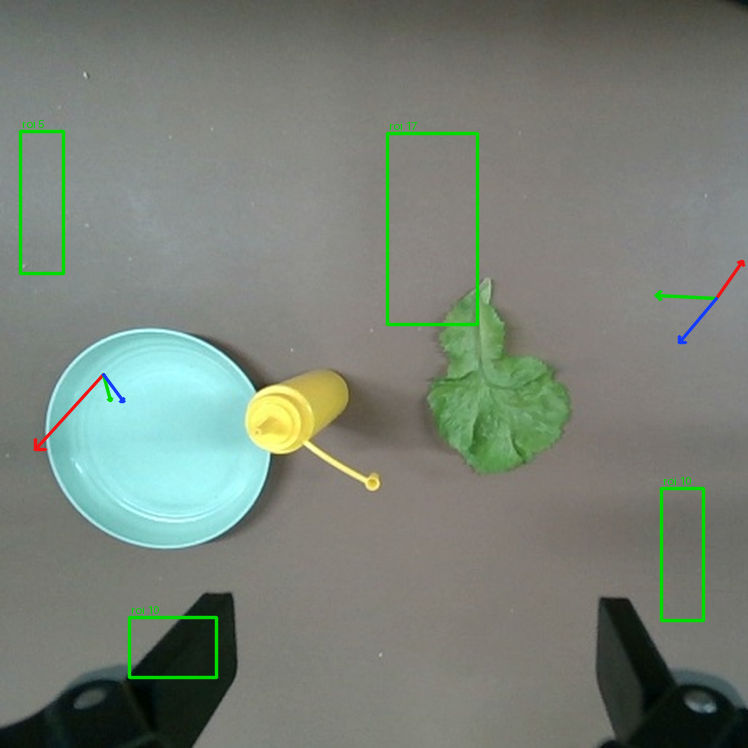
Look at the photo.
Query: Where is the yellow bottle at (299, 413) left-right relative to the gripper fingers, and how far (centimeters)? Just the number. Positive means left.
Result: 9.6
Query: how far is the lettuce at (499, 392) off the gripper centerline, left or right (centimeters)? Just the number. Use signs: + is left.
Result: -4.7
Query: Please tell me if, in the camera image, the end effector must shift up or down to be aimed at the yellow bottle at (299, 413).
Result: up
